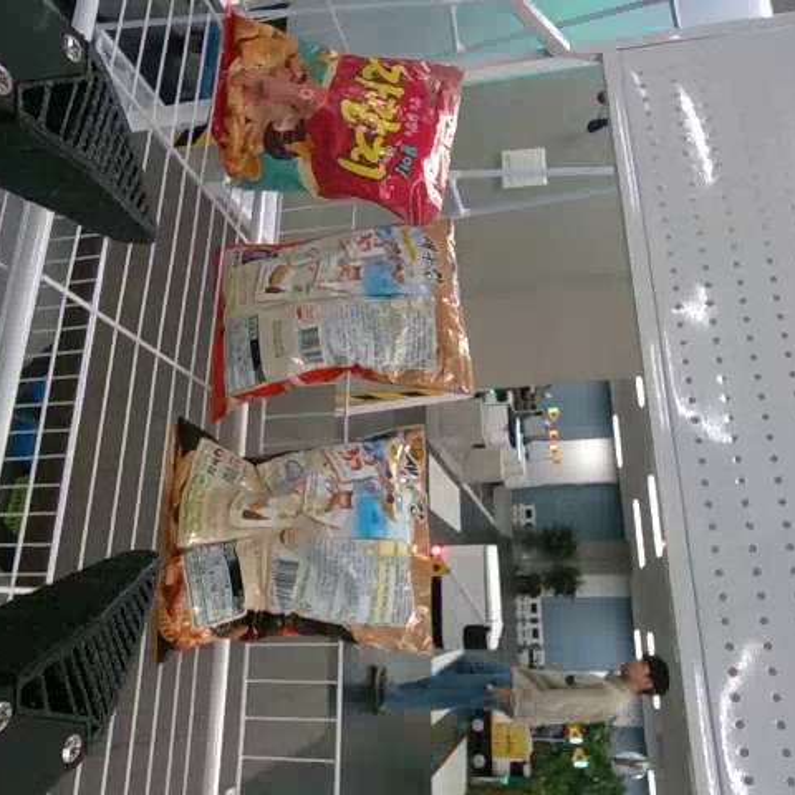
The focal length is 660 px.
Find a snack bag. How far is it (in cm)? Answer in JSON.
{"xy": [313, 120], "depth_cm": 56.1}
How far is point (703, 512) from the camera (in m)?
0.47
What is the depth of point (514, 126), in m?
1.82
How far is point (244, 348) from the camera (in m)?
0.51
